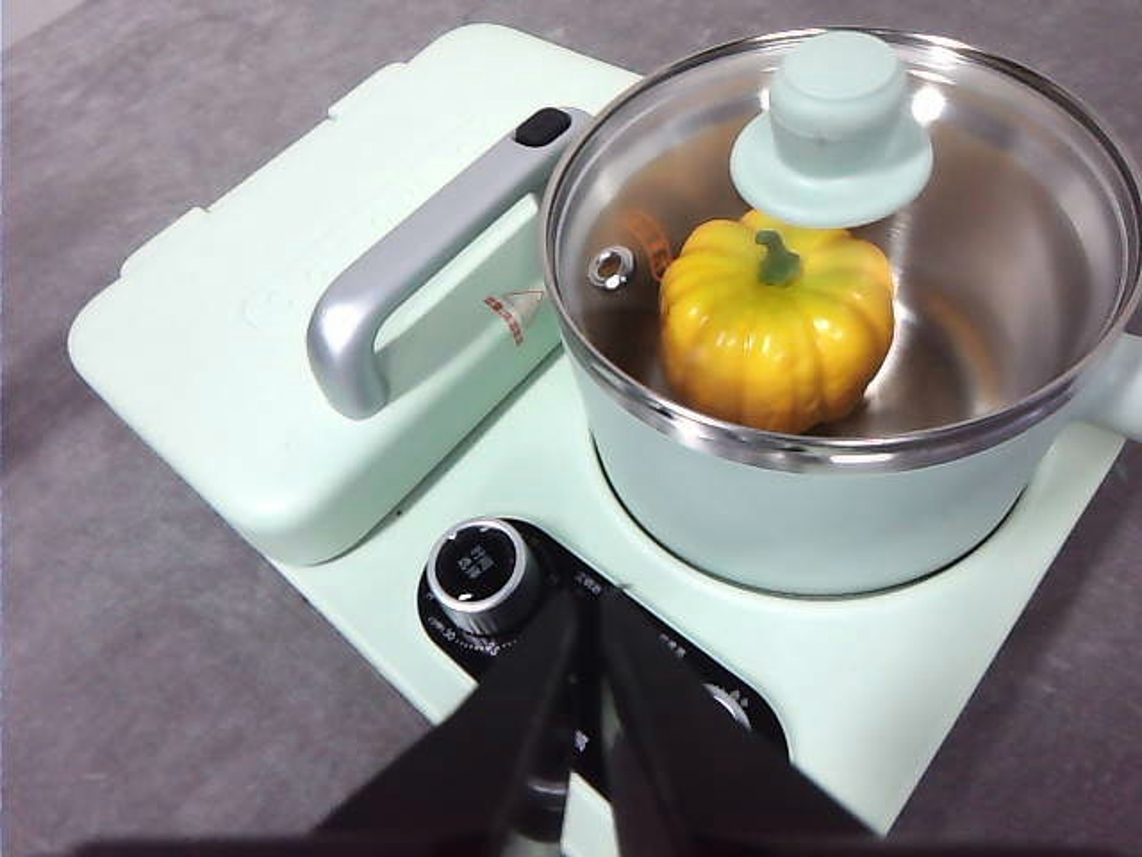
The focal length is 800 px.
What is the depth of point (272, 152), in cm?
53.5
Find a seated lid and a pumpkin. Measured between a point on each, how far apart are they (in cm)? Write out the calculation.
Seated lid: at (832, 125), depth: about 19.0 cm
Pumpkin: at (777, 322), depth: about 25.5 cm
Difference across the image: about 3.8 cm
Depth difference = 25.5 - 19.0 = 6.5 cm
Straight-line distance = sqrt(difference across the image^2 + depth difference^2) = sqrt(3.8^2 + 6.5^2) = 7.5 cm
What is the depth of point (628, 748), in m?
0.093
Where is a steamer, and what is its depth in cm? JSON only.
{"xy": [839, 481], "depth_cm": 19.1}
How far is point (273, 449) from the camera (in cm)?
27.8
